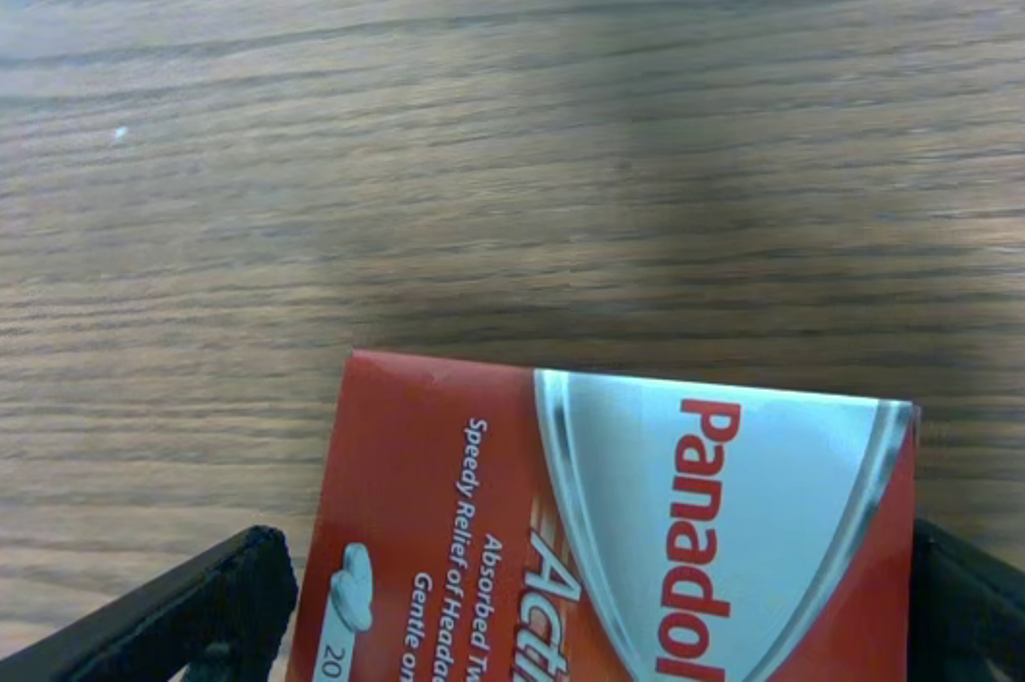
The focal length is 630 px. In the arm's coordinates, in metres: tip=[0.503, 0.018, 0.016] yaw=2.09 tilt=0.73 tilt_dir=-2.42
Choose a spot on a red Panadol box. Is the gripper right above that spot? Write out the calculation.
Red Panadol box: pixel (593, 527)
Spot straight below the gripper: (567, 555)
Gap right in the picture ≈ 0.005 m
Gap up in the picture ≈ 0.004 m
Picture right, in the arm's axes = (cos(yaw), sin(yaw)) = (cos(2.09), sin(2.09)) = (-0.496, 0.868)
Picture up, in the arm's axes = (-sin(yaw), cos(yaw)) = (-0.868, -0.496)
Move = gap right · picture right + gap up · picture up = 0.005 · (-0.496, 0.868) + 0.004 · (-0.868, -0.496) = (-0.006, 0.002) m
New position = tip + move = (0.503, 0.018) + (-0.006, 0.002) = (0.497, 0.020) m
Distance to move = √((-0.006)² + 0.002²) = 0.006 m
Lined up (within 0.02 m)? 0.006 < 0.02, so yes
